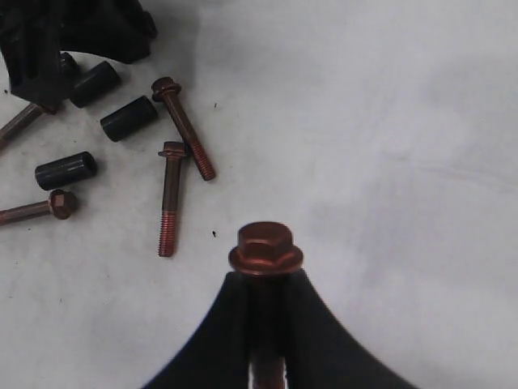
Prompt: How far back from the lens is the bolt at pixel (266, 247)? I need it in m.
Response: 0.098m.

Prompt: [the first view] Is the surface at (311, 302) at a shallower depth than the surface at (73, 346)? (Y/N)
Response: Y.

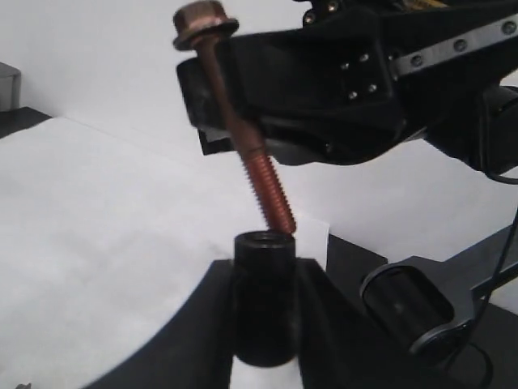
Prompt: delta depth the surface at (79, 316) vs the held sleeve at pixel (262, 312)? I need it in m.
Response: 0.320m.

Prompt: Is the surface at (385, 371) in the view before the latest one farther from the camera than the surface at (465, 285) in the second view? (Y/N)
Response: N.

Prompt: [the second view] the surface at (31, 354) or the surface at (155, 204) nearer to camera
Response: The surface at (31, 354).

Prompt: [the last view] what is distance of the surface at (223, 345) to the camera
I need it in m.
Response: 0.091m.

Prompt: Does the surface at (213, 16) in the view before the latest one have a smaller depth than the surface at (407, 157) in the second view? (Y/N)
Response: Y.

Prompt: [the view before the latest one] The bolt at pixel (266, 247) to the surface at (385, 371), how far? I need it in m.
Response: 0.039m.

